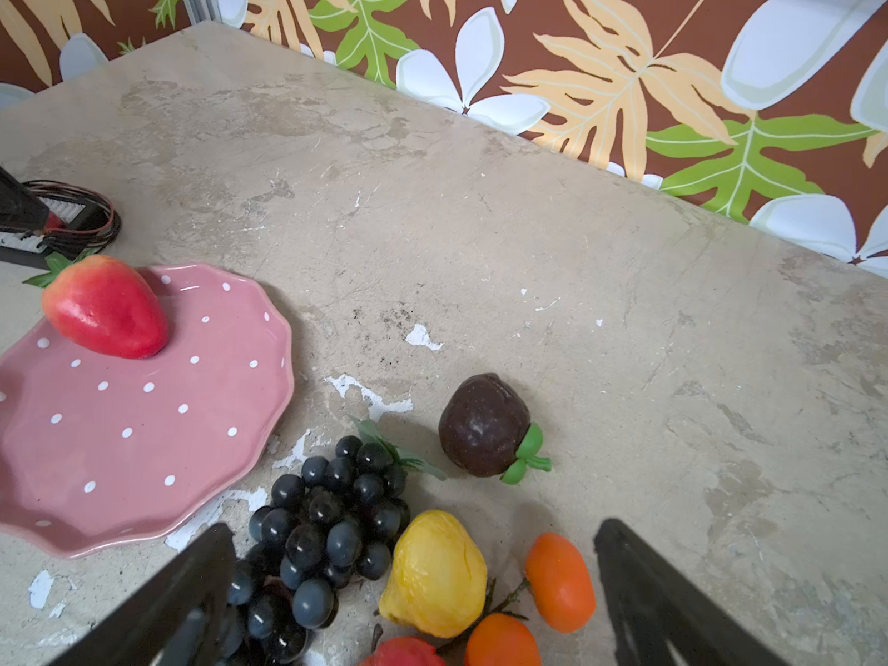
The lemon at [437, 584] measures 0.048 meters across.
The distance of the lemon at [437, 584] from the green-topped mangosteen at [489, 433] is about 0.078 meters.
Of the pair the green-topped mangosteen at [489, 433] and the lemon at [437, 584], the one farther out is the green-topped mangosteen.
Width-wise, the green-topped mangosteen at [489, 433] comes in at 0.057 meters.
